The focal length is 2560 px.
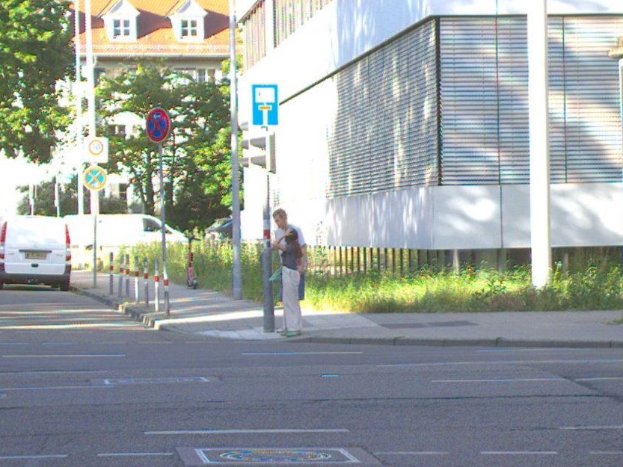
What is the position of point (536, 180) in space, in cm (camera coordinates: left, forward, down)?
(-415, 4719, -97)

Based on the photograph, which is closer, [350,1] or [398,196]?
[398,196]

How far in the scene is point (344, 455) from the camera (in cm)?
1691

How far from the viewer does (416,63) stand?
5276 cm

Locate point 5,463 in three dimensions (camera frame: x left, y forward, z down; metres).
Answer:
(1.73, 14.51, 1.29)

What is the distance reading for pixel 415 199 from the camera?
2074 inches

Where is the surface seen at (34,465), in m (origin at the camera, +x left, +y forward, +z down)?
(1.75, 16.26, 1.46)

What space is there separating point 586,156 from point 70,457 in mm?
31415

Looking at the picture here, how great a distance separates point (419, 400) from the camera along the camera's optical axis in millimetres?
21591

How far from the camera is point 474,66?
47077 mm

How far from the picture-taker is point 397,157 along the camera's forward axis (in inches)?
2224

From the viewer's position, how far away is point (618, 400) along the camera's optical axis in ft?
69.9

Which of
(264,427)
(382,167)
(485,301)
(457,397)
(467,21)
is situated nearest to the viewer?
(264,427)

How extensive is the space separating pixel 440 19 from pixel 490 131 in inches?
103

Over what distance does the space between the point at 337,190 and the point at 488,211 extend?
2252cm

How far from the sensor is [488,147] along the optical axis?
47.1m

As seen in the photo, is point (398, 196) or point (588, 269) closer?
point (588, 269)

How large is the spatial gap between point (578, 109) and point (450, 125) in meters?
2.59

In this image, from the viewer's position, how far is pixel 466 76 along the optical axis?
47.0 meters

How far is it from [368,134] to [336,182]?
775 cm

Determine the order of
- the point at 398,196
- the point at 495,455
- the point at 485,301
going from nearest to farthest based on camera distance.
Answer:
the point at 495,455
the point at 485,301
the point at 398,196

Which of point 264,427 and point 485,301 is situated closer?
point 264,427

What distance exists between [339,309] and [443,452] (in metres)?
24.6
